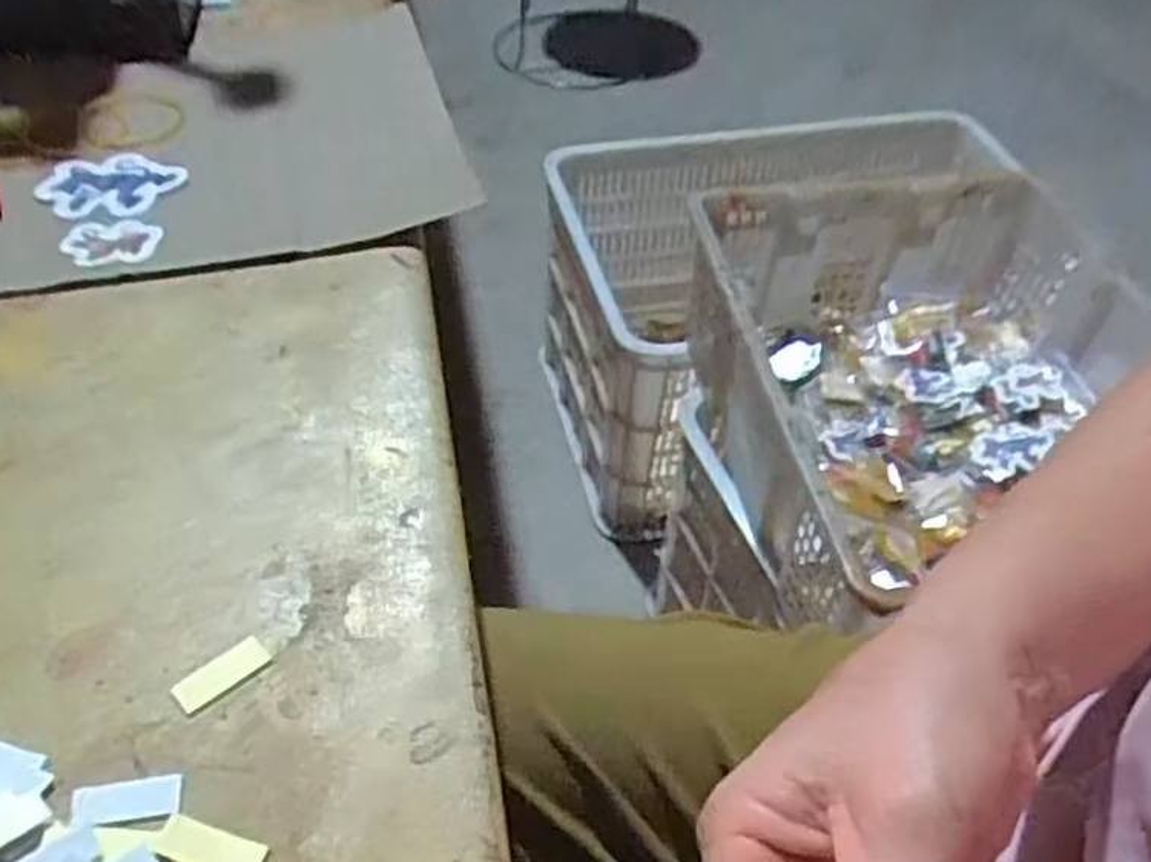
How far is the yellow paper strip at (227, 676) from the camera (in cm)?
28.5
